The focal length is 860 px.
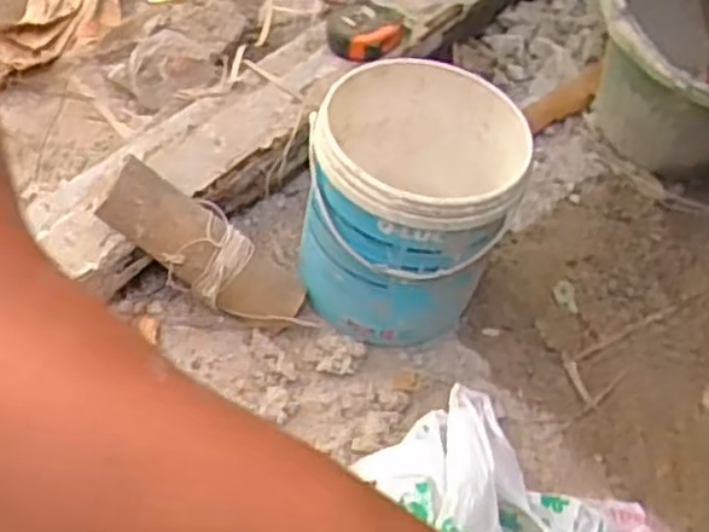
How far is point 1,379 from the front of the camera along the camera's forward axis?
11.6 centimetres

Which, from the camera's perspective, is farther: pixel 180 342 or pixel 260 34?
pixel 260 34

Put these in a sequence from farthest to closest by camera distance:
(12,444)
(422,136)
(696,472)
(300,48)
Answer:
(300,48) → (422,136) → (696,472) → (12,444)

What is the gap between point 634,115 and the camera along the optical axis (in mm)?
876

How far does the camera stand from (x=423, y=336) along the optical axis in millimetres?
774

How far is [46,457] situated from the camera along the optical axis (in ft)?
0.384

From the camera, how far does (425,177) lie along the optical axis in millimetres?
824

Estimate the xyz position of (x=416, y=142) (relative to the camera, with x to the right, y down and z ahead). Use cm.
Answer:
(5.7, -11.6, 80.7)

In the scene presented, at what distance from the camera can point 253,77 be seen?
875 mm

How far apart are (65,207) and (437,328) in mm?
349

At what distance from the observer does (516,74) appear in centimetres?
100.1

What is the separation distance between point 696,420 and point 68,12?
32.39 inches

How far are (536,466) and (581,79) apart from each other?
48.1 centimetres

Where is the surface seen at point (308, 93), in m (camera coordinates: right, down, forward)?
(-0.045, -0.170, 0.851)

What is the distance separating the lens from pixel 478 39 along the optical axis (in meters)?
1.016

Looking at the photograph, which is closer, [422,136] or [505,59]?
[422,136]

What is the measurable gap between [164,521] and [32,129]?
0.862 m

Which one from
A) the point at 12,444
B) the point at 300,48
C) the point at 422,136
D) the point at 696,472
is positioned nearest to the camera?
the point at 12,444

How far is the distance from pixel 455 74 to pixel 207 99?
258mm

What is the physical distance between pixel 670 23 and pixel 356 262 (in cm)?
49.6

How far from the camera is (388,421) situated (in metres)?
0.731

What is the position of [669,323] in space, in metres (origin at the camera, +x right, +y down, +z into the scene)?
(0.297, 0.054, 0.827)
